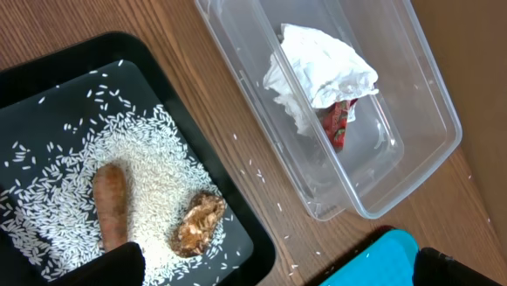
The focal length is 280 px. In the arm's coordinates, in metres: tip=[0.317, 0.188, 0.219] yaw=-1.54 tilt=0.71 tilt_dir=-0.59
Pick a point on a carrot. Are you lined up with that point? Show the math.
Carrot: pixel (109, 179)
Where the gripper would land if lowered straight down: (186, 210)
Gap right in the picture: about -0.067 m
Gap up in the picture: about 0.029 m
Picture right, in the arm's axes = (cos(yaw), sin(yaw)) = (cos(-1.54), sin(-1.54)) = (0.031, -1.000)
Picture up, in the arm's axes = (-sin(yaw), cos(yaw)) = (1.000, 0.031)
Move = gap right * picture right + gap up * picture up = -0.067 * (0.031, -1.000) + 0.029 * (1.000, 0.031) = (0.027, 0.068) m
Goal = tip + move = (0.317, 0.188) + (0.027, 0.068) = (0.344, 0.256) m
Length of the move = sqrt(0.027^2 + 0.068^2) = 0.073 m
Lined up (within 0.02 m)? 0.073 >= 0.02, so no
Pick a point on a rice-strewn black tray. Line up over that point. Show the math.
Rice-strewn black tray: pixel (41, 79)
Where the gripper would land if lowered straight down: (186, 210)
Gap right in the picture: about -0.123 m
Gap up in the picture: about 0.113 m
Picture right, in the arm's axes = (cos(yaw), sin(yaw)) = (cos(-1.54), sin(-1.54)) = (0.031, -1.000)
Picture up, in the arm's axes = (-sin(yaw), cos(yaw)) = (1.000, 0.031)
Move = gap right * picture right + gap up * picture up = -0.123 * (0.031, -1.000) + 0.113 * (1.000, 0.031) = (0.109, 0.127) m
Goal = tip + move = (0.317, 0.188) + (0.109, 0.127) = (0.426, 0.315) m
Length of the move = sqrt(0.109^2 + 0.127^2) = 0.167 m
Lined up before the move (within 0.02 m)? 0.167 >= 0.02, so no
